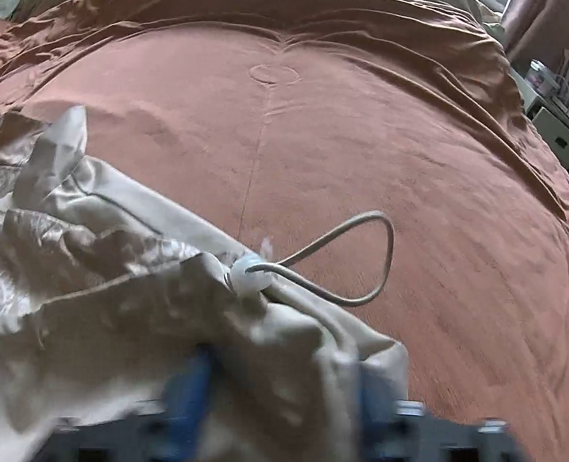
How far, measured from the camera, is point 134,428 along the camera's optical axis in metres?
0.059

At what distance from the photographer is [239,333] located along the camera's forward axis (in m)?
0.113

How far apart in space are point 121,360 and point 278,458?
84mm

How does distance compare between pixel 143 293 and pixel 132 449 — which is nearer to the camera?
pixel 132 449

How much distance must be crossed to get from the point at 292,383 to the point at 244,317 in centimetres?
3.2

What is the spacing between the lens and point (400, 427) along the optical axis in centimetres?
6.4

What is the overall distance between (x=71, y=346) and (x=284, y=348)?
107 millimetres

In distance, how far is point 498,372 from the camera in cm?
16.2

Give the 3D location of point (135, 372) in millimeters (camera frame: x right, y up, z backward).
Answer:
(-69, -63, -116)

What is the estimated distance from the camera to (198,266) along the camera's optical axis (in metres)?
0.118

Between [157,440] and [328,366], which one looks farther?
[328,366]

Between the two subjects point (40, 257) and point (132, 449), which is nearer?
point (132, 449)

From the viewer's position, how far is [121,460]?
0.049 meters

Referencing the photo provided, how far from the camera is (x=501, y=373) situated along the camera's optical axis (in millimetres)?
161

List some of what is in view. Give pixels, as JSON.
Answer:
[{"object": "garment", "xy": [37, 334]}, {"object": "white nightstand", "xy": [559, 123]}, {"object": "brown bedspread", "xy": [376, 141]}]

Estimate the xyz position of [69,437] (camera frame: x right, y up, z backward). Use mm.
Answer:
(-59, -54, -53)

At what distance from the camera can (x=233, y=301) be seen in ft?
0.383
